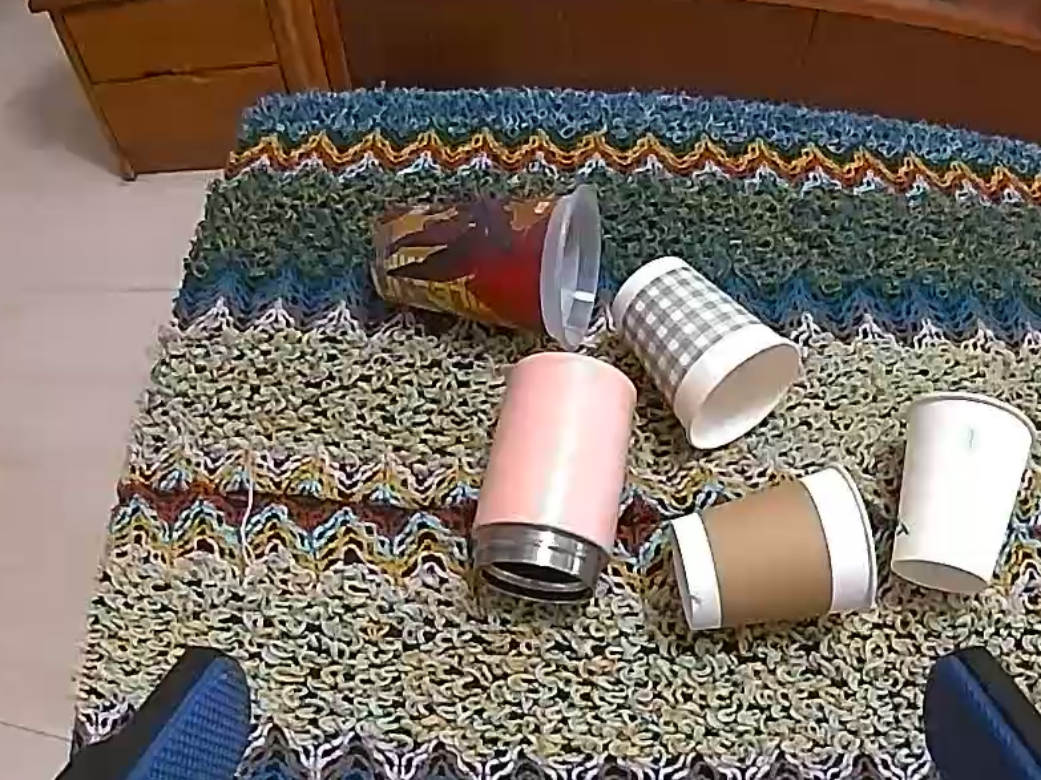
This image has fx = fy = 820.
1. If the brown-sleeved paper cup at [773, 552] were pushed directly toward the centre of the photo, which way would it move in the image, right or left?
left
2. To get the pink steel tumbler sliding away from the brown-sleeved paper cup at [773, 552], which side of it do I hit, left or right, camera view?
right
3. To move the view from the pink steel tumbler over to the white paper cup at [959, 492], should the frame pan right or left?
right
